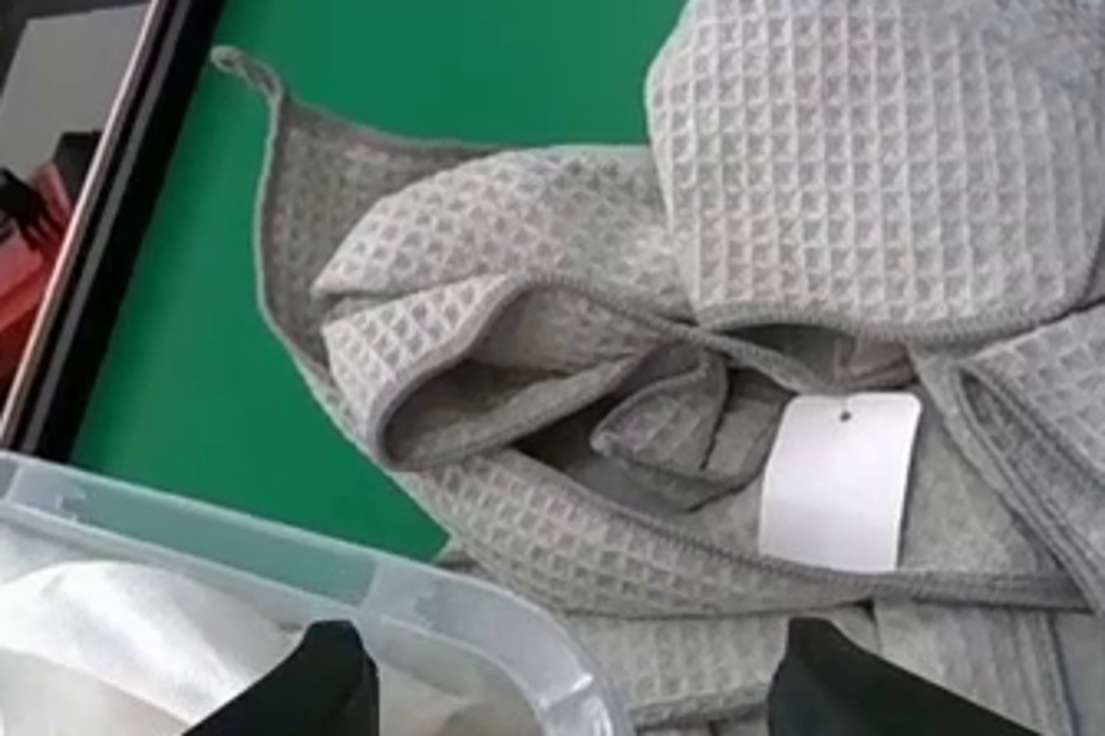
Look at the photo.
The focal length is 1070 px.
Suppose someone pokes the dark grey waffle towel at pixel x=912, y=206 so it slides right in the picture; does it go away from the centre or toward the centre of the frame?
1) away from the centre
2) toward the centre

1

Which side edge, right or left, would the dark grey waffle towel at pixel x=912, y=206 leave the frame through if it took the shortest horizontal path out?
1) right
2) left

1

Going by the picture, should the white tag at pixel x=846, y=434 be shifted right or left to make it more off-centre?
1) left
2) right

2

